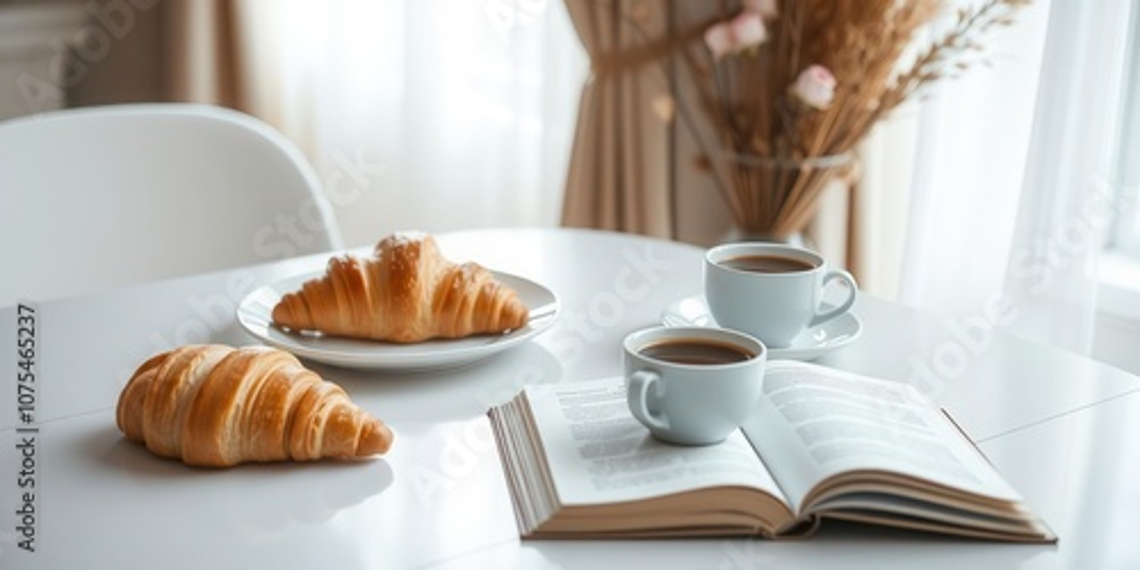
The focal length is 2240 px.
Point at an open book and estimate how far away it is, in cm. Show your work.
Position in the image: (753, 466)
Edges: (502, 457), (1045, 525)
Size in the image = √((1045 - 502)² + (525 - 457)²) = 547 px
Actual size ≈ 30.6 cm
Depth = focal length · actual size / size in the image = 2240 · 30.6 / 547 = 125.3 cm
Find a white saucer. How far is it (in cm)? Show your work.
Position in the image: (386, 349)
Edges: (249, 331), (557, 318)
Size in the image = √((557 - 249)² + (331 - 318)²) = 308 px
Actual size ≈ 19.9 cm
Depth = focal length · actual size / size in the image = 2240 · 19.9 / 308 = 144.7 cm
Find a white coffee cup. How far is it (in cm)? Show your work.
Position in the image: (771, 290)
Edges: (705, 281), (853, 299)
Size in the image = √((853 - 705)² + (299 - 281)²) = 149 px
Actual size ≈ 9.8 cm
Depth = focal length · actual size / size in the image = 2240 · 9.8 / 149 = 147.3 cm
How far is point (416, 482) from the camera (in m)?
1.289
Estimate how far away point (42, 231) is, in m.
1.812
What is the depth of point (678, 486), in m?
1.231
